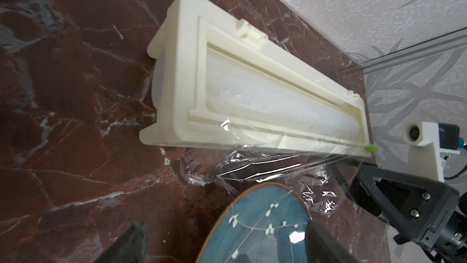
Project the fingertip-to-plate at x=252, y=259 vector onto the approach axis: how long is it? 6.4 centimeters
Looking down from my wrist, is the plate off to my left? no
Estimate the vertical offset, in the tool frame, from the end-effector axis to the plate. down: 13.6 centimeters
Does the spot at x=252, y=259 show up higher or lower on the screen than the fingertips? lower
